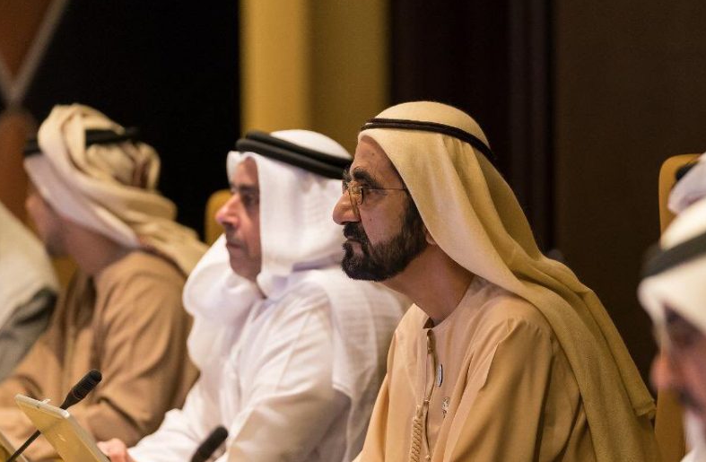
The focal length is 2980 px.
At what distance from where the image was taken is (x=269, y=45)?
37.6 feet

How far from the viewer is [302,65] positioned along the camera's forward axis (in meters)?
11.5

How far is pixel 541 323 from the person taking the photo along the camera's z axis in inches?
219

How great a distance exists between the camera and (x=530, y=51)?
10.1 metres

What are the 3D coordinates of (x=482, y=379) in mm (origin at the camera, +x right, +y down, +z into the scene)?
(236, 272, 5454)

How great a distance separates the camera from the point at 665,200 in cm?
631

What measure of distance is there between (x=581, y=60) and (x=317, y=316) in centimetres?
198

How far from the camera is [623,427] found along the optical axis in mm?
5531

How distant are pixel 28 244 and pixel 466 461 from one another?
6.11 m

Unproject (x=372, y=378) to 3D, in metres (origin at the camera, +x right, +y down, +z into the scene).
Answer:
(0.05, 0.36, 7.32)

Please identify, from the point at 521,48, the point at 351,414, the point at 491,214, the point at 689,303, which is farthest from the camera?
the point at 521,48

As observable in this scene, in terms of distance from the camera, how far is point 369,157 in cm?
616

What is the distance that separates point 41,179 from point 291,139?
7.87ft

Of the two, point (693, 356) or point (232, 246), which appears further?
point (232, 246)

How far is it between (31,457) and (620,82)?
80.3 inches

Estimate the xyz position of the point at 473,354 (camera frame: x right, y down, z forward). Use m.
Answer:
(0.23, 0.23, 5.61)

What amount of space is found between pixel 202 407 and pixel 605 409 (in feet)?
10.7

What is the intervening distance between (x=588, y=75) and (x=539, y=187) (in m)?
0.79

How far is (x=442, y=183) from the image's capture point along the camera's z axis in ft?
19.3

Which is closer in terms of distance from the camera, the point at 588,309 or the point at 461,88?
the point at 588,309

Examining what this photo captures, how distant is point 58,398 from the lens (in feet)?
32.1

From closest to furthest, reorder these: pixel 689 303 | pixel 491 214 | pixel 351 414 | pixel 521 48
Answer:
pixel 689 303 → pixel 491 214 → pixel 351 414 → pixel 521 48

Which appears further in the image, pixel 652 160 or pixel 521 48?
pixel 521 48
